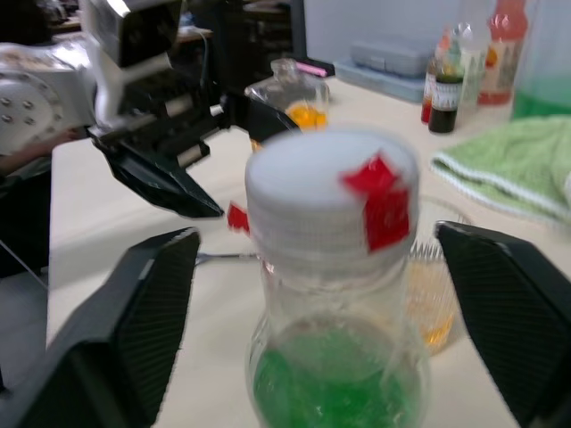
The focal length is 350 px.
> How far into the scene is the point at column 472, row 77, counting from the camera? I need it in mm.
The point at column 472, row 77 sits about 535 millimeters away.
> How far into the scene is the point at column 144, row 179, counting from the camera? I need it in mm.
The point at column 144, row 179 sits about 178 millimeters away.
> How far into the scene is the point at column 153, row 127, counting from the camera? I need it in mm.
The point at column 153, row 127 sits about 212 millimeters away.
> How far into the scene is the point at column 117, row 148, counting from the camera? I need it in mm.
The point at column 117, row 148 sits about 196 millimeters away.
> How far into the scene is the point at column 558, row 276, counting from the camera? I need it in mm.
The point at column 558, row 276 sits about 66 millimeters away.
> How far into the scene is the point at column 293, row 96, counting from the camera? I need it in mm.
The point at column 293, row 96 sits about 408 millimeters away.
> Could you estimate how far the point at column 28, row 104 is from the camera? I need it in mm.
That's 228 millimeters.
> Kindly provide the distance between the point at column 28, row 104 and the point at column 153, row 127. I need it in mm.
Looks like 93 millimeters.
